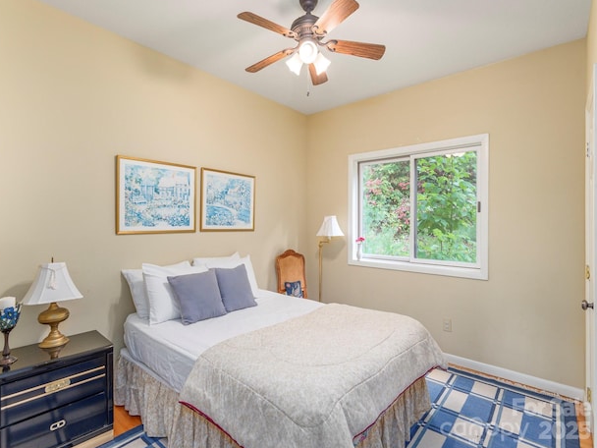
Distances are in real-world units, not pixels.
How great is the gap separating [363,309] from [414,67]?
7.29 ft

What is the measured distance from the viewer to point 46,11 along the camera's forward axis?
7.01 feet

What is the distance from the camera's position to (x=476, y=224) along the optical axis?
3010mm

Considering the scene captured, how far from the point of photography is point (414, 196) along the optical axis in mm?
3426

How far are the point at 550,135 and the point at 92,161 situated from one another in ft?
11.7

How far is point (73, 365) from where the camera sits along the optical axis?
1.92 metres

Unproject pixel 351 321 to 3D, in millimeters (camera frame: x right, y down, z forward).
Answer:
(372, 689, 2254)

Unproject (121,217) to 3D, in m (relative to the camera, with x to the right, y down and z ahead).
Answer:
(-1.40, -0.05, 2.51)

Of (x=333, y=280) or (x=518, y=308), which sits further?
(x=333, y=280)

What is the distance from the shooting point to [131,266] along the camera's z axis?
2.60 metres

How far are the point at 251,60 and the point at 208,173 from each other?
43.7 inches

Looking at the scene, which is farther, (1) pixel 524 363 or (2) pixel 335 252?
(2) pixel 335 252

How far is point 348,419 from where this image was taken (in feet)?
4.59

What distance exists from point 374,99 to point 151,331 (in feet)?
10.4

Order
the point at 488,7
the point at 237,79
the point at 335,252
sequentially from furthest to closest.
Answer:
the point at 335,252, the point at 237,79, the point at 488,7

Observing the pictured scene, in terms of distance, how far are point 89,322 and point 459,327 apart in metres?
3.16

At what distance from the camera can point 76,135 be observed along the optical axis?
228 centimetres

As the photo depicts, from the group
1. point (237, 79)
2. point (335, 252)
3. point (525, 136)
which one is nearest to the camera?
point (525, 136)

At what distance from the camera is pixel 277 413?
4.47 ft

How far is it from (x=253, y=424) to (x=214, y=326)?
0.89m

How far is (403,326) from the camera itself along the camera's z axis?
2.14 meters

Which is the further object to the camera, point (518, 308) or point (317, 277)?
point (317, 277)

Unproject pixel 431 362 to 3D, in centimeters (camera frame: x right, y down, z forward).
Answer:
(88, 91, 212)
